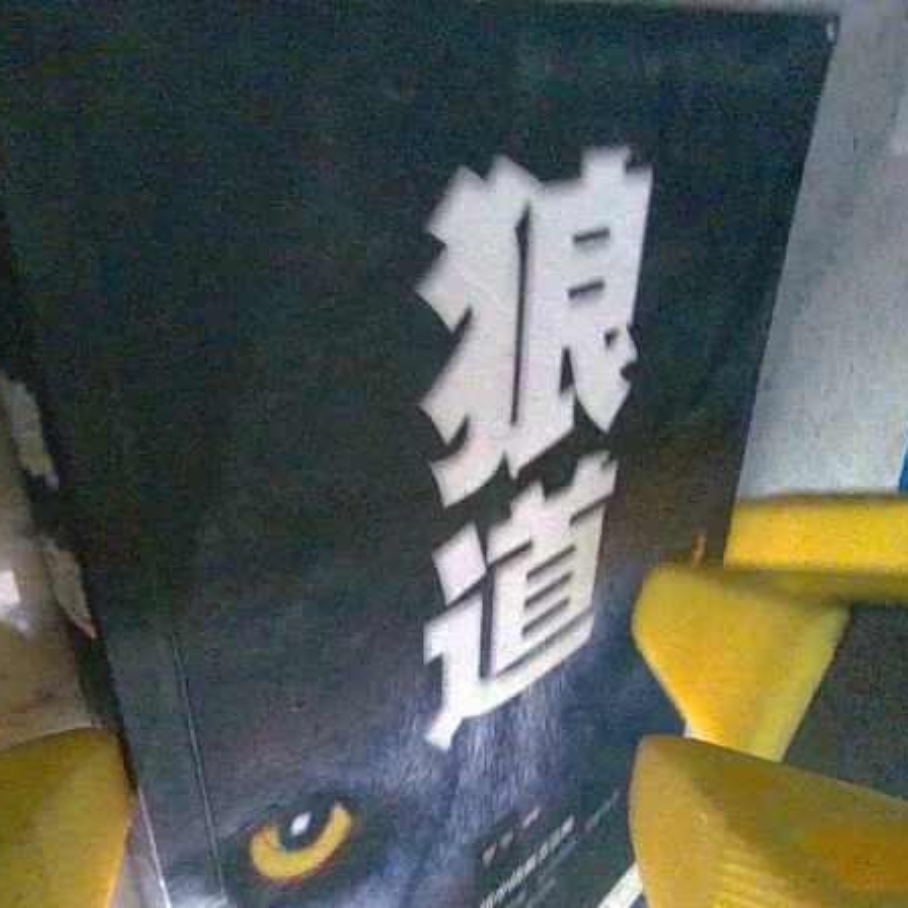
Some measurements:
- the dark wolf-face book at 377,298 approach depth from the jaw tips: 2.1 cm.
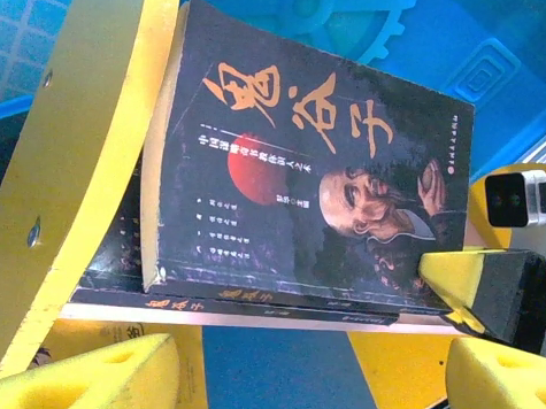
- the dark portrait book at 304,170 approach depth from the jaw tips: 16.3 cm.
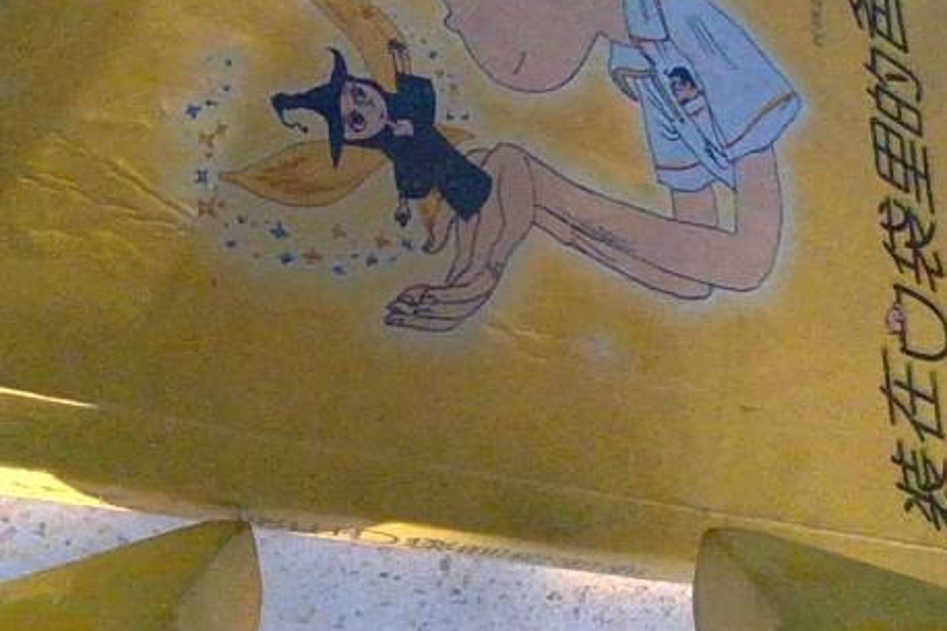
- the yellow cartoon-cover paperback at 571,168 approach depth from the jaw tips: 4.4 cm.
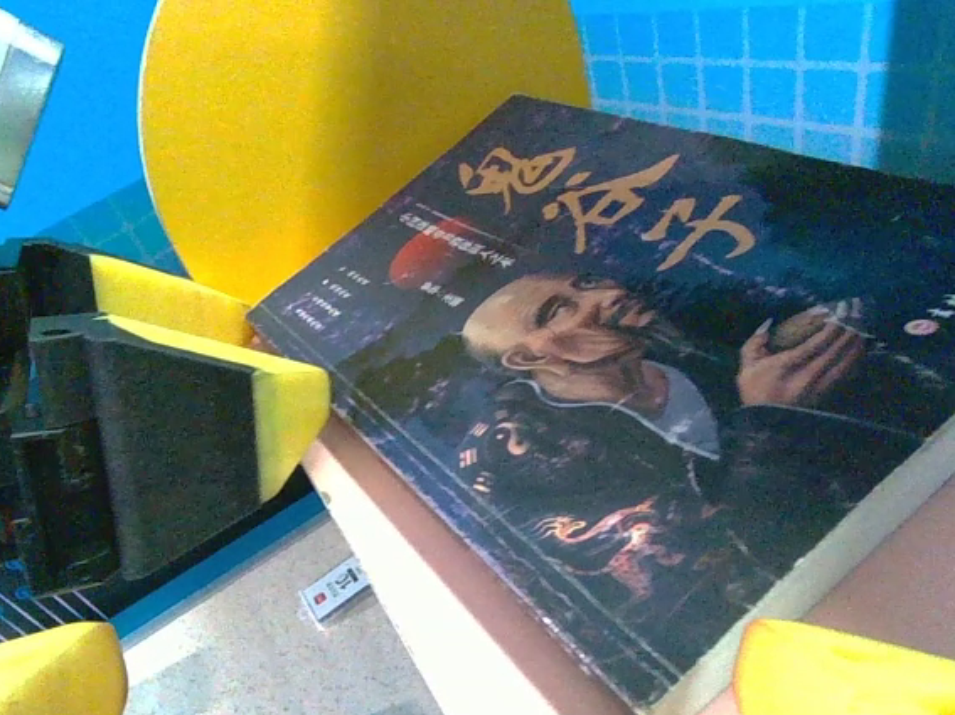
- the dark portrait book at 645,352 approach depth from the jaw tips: 7.5 cm.
